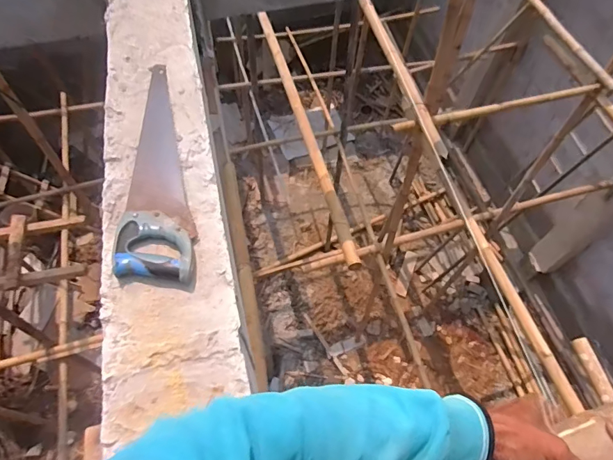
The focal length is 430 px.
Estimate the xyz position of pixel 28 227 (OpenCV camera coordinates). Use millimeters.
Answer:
(-1273, -13, 1975)

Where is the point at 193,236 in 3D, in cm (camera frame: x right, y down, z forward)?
(-19.4, 1.2, 74.0)

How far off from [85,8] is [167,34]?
0.534 m

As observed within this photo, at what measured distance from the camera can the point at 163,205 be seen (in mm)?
761

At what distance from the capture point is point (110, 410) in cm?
60.5

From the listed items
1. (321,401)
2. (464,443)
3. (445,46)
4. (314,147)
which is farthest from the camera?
(314,147)

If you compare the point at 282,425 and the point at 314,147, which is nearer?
the point at 282,425

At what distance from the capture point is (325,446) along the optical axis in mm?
331

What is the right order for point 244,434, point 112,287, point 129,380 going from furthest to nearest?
point 112,287, point 129,380, point 244,434

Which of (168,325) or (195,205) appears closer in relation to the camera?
(168,325)

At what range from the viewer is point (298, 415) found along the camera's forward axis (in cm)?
32.9

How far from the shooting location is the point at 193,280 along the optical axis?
28.02 inches

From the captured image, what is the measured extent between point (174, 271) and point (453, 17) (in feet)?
5.560

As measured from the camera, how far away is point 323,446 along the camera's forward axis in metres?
0.331

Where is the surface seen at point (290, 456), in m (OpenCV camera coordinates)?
(-0.012, 0.165, 0.316)

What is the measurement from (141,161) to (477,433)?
70.9 centimetres

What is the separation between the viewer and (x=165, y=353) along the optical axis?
0.643 m

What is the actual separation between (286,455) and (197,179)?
0.593 metres

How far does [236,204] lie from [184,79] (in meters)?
1.013

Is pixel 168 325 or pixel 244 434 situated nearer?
pixel 244 434

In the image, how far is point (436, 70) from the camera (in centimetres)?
210.5

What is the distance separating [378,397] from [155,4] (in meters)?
1.056

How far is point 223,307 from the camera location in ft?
2.272
